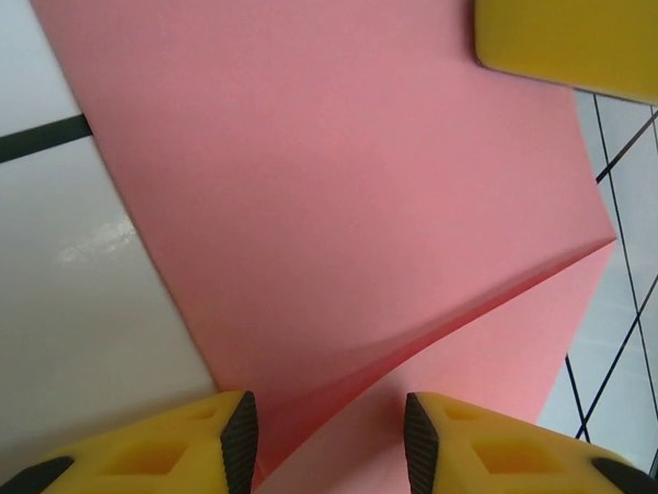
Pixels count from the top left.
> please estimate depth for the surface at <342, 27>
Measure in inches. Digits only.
4.3
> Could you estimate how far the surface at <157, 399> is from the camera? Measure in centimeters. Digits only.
8.5
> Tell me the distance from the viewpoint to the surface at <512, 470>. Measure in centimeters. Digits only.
7.1
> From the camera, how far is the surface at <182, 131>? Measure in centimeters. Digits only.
8.9
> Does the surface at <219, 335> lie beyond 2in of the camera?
Yep.
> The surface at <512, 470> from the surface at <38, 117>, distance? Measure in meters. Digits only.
0.100
